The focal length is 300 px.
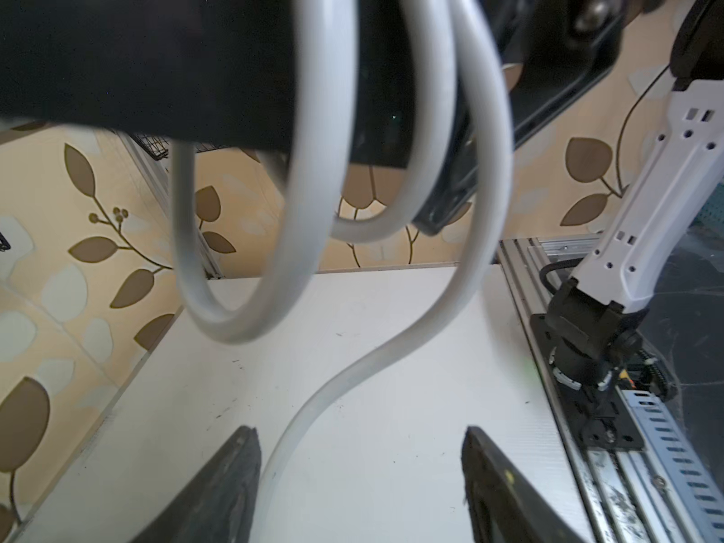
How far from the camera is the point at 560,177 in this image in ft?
1.929

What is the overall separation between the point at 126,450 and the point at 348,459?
0.350 meters

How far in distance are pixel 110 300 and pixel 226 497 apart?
0.664 metres

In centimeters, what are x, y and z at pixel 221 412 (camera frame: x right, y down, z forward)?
(-22.5, 21.0, 48.4)

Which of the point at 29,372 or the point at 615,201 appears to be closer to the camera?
the point at 29,372

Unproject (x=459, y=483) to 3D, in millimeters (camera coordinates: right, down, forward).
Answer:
(115, 235, 361)

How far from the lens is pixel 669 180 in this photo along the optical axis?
0.864 feet

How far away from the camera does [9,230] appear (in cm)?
43.5

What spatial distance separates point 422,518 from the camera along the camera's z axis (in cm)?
34.3

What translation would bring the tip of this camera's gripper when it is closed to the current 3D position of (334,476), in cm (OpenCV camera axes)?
(-3.5, 19.5, 29.3)

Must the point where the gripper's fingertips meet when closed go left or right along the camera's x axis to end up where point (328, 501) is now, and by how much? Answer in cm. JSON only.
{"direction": "left", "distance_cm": 4.1}

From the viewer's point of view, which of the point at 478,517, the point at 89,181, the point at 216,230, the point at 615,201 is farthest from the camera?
the point at 216,230

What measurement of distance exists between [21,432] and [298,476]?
410 mm

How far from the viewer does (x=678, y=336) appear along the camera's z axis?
0.444m

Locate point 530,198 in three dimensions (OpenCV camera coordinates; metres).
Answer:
(0.343, -0.139, 0.621)

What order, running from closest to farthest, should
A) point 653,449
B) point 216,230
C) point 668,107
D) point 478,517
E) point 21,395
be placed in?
point 478,517, point 668,107, point 653,449, point 21,395, point 216,230

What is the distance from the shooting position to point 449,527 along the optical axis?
13.13 inches

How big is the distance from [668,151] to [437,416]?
363mm

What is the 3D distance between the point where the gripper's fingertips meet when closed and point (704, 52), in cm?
38.3

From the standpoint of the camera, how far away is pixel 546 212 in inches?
24.96

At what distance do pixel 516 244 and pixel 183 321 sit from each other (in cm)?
74.5

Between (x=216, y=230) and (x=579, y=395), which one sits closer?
(x=579, y=395)

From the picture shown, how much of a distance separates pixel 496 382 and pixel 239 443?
44.1 centimetres

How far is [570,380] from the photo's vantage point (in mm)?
409

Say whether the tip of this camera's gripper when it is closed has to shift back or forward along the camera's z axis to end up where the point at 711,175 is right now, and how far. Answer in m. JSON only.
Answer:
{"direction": "forward", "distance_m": 0.155}

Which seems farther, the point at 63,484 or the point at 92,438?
the point at 92,438

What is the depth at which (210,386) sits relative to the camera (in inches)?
20.58
